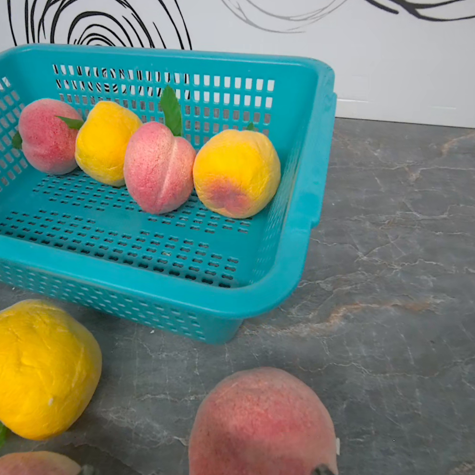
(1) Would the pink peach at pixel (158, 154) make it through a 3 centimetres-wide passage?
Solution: No
